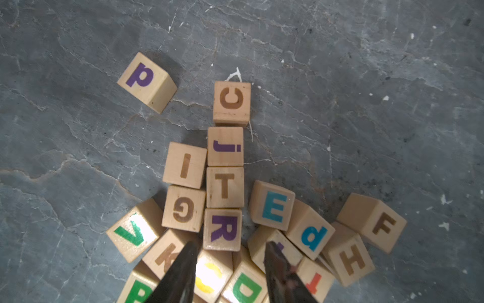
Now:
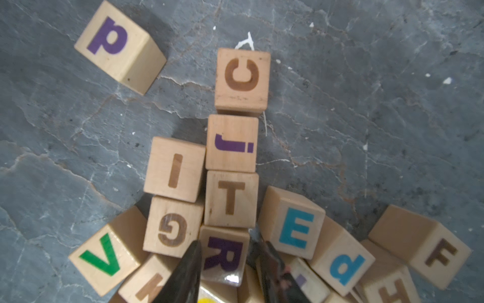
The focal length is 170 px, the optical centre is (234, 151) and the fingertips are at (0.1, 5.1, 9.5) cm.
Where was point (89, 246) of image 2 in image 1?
[121, 223]
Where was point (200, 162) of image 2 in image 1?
[203, 159]
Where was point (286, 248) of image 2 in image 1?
[268, 222]
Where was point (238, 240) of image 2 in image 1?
[234, 215]
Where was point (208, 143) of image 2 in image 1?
[208, 147]
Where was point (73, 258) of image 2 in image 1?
[109, 232]
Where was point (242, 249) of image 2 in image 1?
[237, 221]
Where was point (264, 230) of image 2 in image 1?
[252, 212]
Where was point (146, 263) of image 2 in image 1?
[163, 236]
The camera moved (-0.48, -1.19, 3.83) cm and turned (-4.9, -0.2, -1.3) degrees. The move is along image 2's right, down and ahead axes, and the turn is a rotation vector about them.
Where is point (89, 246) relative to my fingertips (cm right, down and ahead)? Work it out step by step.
In image 1: (121, 223)
Lens distortion: small
Corrected for the turn = (121, 223) rotated by (4.9, 0.2, 1.3) degrees = (124, 204)
Parallax in y = 204 - 246 = -42 px
Pixels from centre = 204 - 151 = 53 px
Depth = (focal length × move down - pixels from centre × move ahead) / parallax = (170 × (-1.19) - 53 × 3.83) / (-42) = (-202.3 - 202.99) / (-42) = -405.29 / (-42) = 9.6 cm
Right of the camera ≈ -8.2 cm
Down from the camera ≈ 5.0 cm
From the fingertips = (right, down, depth) - fingertips = (-8.2, 5.0, 9.6) - (0.1, 5.1, 9.5) = (-8.3, -0.1, 0.1) cm
If I closed now, would that point be between the fingertips? no
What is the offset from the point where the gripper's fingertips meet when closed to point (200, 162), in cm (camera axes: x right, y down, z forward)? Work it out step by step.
In image 1: (203, 159)
Lens distortion: small
Corrected for the turn = (203, 159) rotated by (4.9, 0.2, 1.3) degrees = (204, 144)
Parallax in y = 144 - 162 = -18 px
Pixels from centre = 144 - 151 = -7 px
Depth = (focal length × move down - pixels from centre × move ahead) / parallax = (170 × (-1.19) - (-7) × 3.83) / (-18) = (-202.3 - (-26.81)) / (-18) = -175.49 / (-18) = 9.7 cm
Right of the camera = (x - centre x) × depth / focal length = (200 - 234) × 9.7 / 170 = -1.9 cm
Down from the camera = (y - centre y) × depth / focal length = (162 - 151) × 9.7 / 170 = 0.6 cm
From the fingertips = (right, down, depth) - fingertips = (-1.9, 0.6, 9.7) - (0.1, 5.1, 9.5) = (-2.0, -4.5, 0.2) cm
If I closed now, would that point be between the fingertips? no
